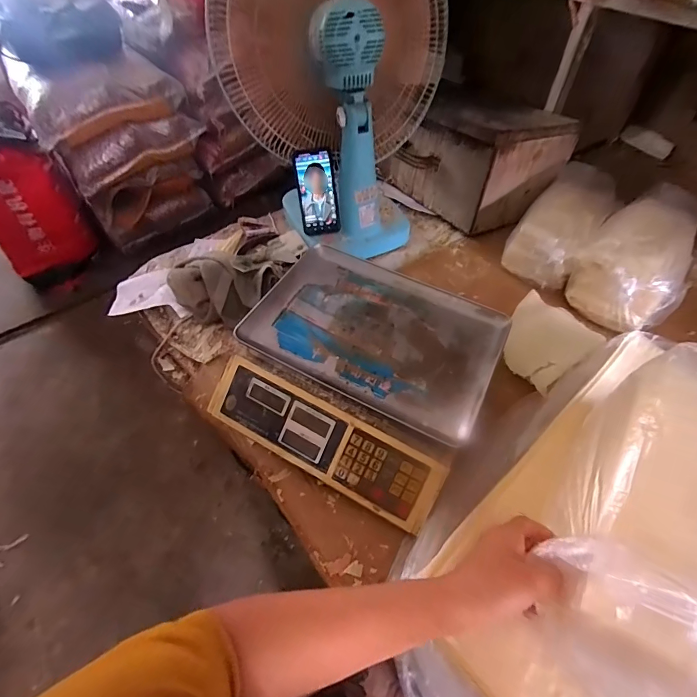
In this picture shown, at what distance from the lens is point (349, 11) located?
54.2cm

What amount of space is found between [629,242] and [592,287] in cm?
8.8

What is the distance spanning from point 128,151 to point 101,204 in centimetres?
19.9

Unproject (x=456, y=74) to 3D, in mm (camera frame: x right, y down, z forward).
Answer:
(368, -933, 1340)

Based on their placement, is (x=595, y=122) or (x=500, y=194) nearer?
(x=500, y=194)

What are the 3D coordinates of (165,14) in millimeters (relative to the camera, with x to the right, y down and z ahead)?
(-582, -1062, 1250)

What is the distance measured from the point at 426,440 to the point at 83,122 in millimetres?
1348

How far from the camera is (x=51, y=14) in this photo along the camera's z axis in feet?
3.63

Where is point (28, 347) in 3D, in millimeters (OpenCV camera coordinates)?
(-1062, -3, 1304)

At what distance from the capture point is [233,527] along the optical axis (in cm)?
94.7

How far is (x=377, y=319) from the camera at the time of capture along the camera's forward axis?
580 millimetres

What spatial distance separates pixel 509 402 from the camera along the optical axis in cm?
61.8

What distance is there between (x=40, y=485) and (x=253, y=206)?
4.366 feet

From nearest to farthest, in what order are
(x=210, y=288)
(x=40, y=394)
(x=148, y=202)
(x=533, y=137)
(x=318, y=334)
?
(x=318, y=334)
(x=210, y=288)
(x=533, y=137)
(x=40, y=394)
(x=148, y=202)

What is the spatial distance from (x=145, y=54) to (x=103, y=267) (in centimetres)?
71.7

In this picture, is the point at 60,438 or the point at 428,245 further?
the point at 60,438

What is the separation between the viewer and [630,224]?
27.12 inches

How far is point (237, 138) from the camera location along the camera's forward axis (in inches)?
62.51

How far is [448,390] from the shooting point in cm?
51.2

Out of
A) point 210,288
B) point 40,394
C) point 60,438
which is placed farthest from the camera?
point 40,394

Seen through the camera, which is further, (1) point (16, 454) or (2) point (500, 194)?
(1) point (16, 454)

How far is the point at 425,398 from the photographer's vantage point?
505 mm

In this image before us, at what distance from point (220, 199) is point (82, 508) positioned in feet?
4.10
